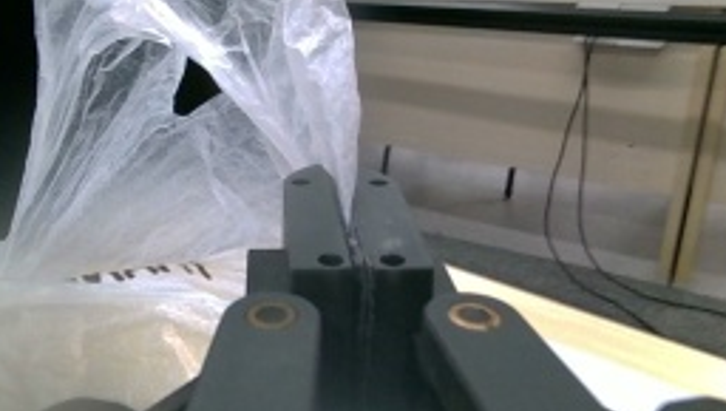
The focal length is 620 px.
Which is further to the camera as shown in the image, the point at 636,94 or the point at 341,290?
the point at 636,94

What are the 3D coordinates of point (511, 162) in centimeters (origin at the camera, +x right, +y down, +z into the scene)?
(38.2, -11.4, 167.8)

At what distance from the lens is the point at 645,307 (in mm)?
1582

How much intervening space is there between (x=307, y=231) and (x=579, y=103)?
60.32 inches

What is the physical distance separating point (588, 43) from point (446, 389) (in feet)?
4.971

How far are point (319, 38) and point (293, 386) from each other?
11.5cm

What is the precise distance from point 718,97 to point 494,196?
2.578 feet

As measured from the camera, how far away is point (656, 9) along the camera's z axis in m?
1.073

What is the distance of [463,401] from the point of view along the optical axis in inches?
2.47

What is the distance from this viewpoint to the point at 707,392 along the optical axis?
44.7cm

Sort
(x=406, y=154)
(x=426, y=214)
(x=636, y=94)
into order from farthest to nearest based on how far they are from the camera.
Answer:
1. (x=406, y=154)
2. (x=426, y=214)
3. (x=636, y=94)

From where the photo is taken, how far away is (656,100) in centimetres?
144.3

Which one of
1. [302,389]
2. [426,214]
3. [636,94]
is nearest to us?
[302,389]

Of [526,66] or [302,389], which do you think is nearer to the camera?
[302,389]

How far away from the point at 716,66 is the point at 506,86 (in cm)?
43.4

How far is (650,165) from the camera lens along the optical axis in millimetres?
1515

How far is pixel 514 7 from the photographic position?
1.154 m

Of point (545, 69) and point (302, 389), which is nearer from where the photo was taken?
point (302, 389)

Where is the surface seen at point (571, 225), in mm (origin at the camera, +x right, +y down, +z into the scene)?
(564, 52, 1790)

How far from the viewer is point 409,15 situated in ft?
4.043

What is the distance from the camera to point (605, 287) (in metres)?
1.650

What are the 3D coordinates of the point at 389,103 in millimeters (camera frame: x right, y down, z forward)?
(72, -296, 1798)
